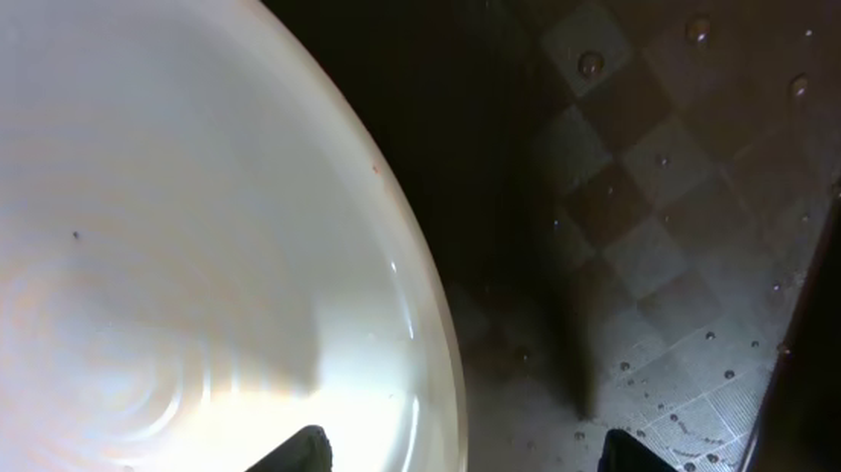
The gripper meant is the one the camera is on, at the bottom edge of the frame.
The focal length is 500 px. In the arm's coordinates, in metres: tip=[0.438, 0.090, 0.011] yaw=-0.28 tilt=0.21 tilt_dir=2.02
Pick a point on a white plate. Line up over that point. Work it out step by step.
White plate: at (214, 312)
Where the gripper would land: (470, 413)
Error right in the image ≈ -0.058 m
Error up in the image ≈ 0.021 m
Image right, in the arm's axes = (cos(yaw), sin(yaw)) = (cos(-0.28), sin(-0.28)) = (0.961, -0.276)
Image up, in the arm's axes = (-sin(yaw), cos(yaw)) = (0.276, 0.961)
Move = error right × image right + error up × image up = -0.058 × (0.961, -0.276) + 0.021 × (0.276, 0.961) = (-0.050, 0.036) m
New position = tip + move = (0.438, 0.090) + (-0.050, 0.036) = (0.388, 0.126) m
Length of the move = √((-0.050)² + 0.036²) = 0.062 m
Lined up before the move (within 0.02 m)? 0.062 ≥ 0.02, so no
